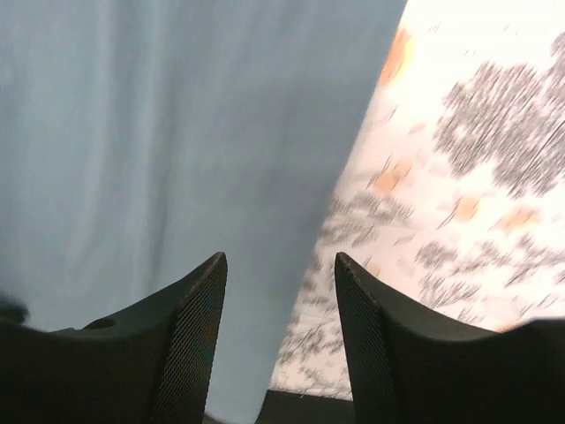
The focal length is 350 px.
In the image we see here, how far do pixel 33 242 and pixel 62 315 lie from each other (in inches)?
2.75

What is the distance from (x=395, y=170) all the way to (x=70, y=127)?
206 millimetres

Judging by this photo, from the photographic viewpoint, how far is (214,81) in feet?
0.640

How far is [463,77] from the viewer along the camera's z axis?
17.1cm

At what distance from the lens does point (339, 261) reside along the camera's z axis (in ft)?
0.458

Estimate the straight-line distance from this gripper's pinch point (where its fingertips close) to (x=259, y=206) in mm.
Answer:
76

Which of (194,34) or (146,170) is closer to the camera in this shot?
(194,34)

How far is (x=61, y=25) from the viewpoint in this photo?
0.654 ft

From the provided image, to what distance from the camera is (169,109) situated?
20.6cm

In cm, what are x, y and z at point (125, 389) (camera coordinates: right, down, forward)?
(-2.7, 3.0, 5.9)

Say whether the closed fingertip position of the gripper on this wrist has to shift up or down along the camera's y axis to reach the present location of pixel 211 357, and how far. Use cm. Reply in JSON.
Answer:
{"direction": "down", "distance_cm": 2.9}

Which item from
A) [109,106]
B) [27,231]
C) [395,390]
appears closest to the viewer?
[395,390]

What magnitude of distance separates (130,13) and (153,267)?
16.3 cm

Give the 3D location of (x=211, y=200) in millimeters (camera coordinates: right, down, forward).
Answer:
(-46, -10, 224)

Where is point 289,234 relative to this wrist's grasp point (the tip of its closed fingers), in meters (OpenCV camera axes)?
(0.005, -0.007, 0.073)

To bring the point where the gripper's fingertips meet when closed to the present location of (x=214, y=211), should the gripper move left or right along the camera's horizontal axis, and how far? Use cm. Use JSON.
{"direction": "left", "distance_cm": 4.3}

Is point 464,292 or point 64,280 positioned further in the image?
point 64,280

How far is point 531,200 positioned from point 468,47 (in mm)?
89

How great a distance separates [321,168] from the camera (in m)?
0.202

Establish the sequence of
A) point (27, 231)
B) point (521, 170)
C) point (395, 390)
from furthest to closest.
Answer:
point (27, 231) → point (521, 170) → point (395, 390)

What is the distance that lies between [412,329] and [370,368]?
0.025m

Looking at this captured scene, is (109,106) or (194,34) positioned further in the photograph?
(109,106)

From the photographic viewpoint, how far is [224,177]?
0.216m

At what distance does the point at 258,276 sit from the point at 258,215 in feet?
0.147

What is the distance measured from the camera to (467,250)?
203mm

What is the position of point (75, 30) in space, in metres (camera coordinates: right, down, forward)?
(-0.120, -0.108, 0.199)

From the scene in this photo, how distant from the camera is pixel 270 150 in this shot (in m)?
0.204
